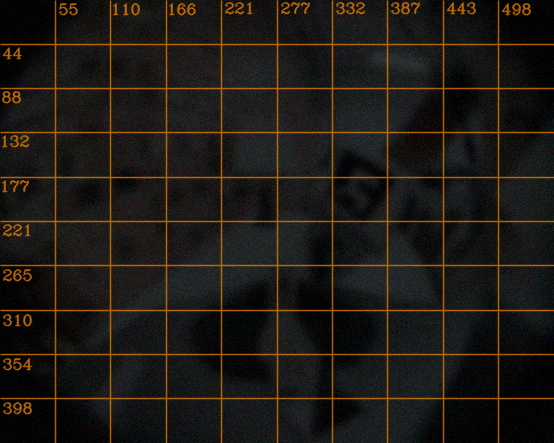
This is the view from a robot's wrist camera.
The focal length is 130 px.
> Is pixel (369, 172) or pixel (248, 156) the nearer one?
Pixel (369, 172), by the look of it.
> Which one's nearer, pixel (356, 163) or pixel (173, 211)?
Pixel (356, 163), it seems.
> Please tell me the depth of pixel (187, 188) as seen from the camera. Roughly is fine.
It's about 29 cm away.
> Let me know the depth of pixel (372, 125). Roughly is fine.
Depth: 214 cm.
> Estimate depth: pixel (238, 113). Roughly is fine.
Pixel (238, 113) sits about 39 cm away.
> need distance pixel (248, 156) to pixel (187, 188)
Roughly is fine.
About 18 cm.
